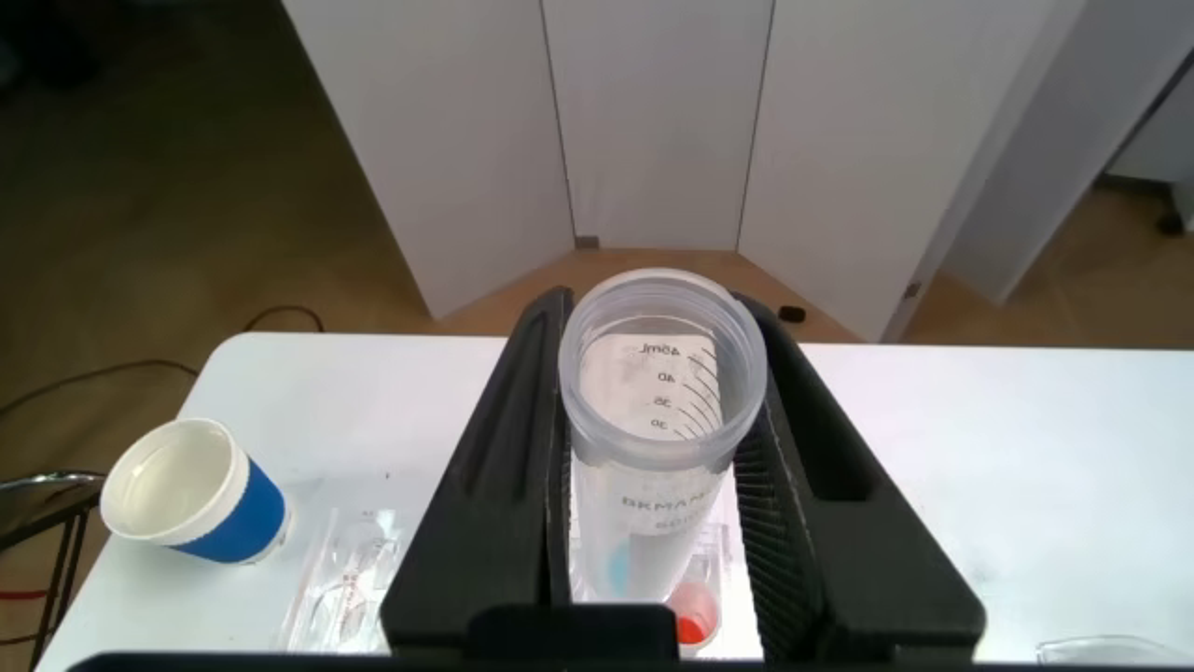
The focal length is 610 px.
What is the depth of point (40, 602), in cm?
115.5
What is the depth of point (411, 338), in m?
0.515
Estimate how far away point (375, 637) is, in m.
0.376
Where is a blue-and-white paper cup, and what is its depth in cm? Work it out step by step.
Pixel: (193, 501)
Edge pixels: (183, 551), (217, 422)
Apparent size = √((217 - 183)² + (551 - 422)²) = 133 px
Physical size ≈ 7.6 cm
Depth = focal length × physical size / apparent size = 610 × 7.6 / 133 = 34.9 cm
